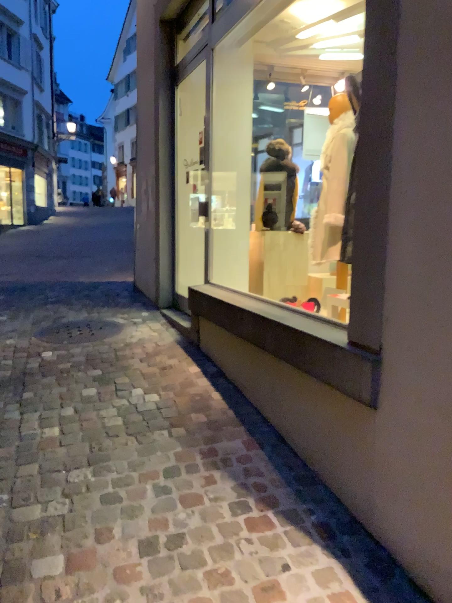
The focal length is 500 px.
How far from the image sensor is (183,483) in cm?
210

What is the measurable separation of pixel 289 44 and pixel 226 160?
4.74 feet

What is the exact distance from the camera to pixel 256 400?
107 inches

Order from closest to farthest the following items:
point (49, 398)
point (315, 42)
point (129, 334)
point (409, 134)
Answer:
point (409, 134), point (49, 398), point (129, 334), point (315, 42)

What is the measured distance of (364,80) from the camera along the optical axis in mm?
1748

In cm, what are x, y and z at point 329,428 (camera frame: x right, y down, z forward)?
(42, 54, 202)

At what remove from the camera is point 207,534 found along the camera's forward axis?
1.79 meters

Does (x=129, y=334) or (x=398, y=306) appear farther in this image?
(x=129, y=334)

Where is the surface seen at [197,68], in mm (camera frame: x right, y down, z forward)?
(-216, -1793, 3984)

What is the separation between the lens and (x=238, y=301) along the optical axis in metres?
2.95

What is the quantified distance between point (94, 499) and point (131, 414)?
0.72 m

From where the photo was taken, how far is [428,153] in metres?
1.45

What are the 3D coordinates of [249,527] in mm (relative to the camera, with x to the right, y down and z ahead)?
(88, 835, 1806)

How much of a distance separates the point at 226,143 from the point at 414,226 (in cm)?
254

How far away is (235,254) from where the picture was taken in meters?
3.60

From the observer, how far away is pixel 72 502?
6.44 ft

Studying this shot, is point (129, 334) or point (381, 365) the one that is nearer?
point (381, 365)

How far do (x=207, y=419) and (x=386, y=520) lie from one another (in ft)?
3.75

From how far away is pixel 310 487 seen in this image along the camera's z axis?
2.05m

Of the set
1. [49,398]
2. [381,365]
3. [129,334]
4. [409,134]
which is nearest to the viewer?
[409,134]

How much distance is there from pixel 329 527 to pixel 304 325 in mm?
813

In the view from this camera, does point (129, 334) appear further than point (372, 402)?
Yes

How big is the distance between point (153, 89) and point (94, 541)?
13.8 feet
